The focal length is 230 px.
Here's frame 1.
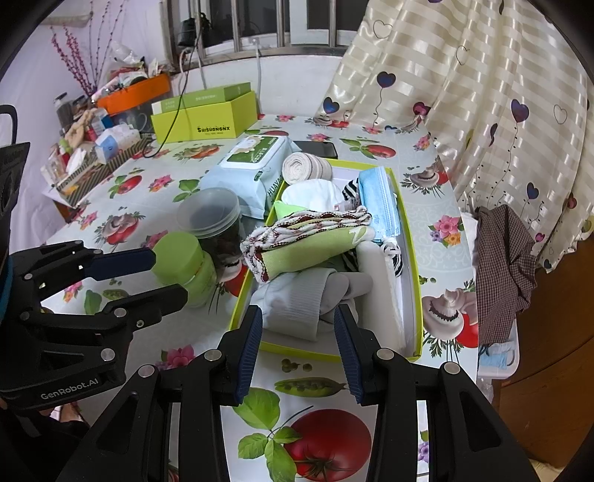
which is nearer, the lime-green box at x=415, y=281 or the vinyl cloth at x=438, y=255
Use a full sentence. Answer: Between the lime-green box at x=415, y=281 and the vinyl cloth at x=438, y=255, the lens is nearest to the lime-green box.
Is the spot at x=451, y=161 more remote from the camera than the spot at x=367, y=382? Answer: yes
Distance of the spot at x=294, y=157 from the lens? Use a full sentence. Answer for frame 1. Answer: The camera is separated from the spot at x=294, y=157 by 27.1 centimeters.
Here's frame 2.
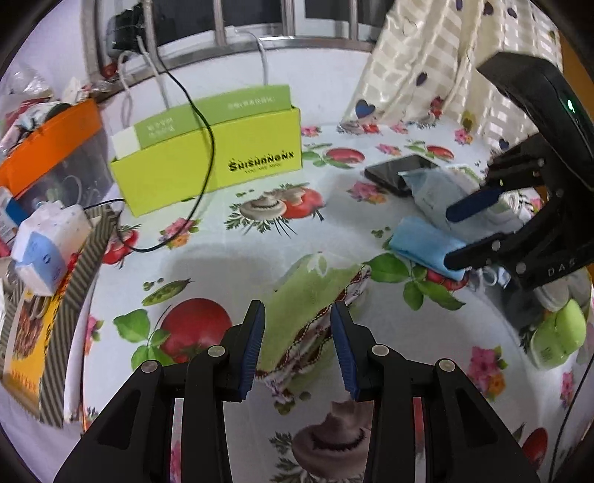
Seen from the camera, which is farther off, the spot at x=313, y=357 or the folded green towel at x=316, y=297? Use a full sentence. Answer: Between the folded green towel at x=316, y=297 and the spot at x=313, y=357, the one that lies farther from the camera is the folded green towel at x=316, y=297.
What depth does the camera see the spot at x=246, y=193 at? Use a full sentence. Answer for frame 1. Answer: The depth at the spot at x=246, y=193 is 25.5 centimeters.
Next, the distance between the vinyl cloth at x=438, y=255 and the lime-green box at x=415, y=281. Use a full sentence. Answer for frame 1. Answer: The vinyl cloth at x=438, y=255 and the lime-green box at x=415, y=281 are 8.8 centimeters apart.
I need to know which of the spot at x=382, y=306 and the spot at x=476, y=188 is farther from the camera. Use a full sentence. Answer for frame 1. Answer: Seen from the camera, of the spot at x=382, y=306 and the spot at x=476, y=188 the further one is the spot at x=476, y=188.
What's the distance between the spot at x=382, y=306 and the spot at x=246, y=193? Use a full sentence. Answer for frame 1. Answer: The spot at x=382, y=306 and the spot at x=246, y=193 are 19.0 centimeters apart.
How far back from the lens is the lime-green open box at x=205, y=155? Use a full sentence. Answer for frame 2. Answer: The lime-green open box at x=205, y=155 sits 26.3 centimeters from the camera.
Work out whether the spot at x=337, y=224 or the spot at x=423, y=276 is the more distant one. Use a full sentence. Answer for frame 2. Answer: Given the spot at x=337, y=224 and the spot at x=423, y=276, the farther one from the lens is the spot at x=337, y=224.
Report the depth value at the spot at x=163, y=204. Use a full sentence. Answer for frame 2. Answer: The distance between the camera and the spot at x=163, y=204 comes out to 28.4 centimeters.
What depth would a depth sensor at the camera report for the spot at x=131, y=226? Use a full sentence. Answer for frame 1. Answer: The z-distance from the camera to the spot at x=131, y=226 is 29.5 centimeters.
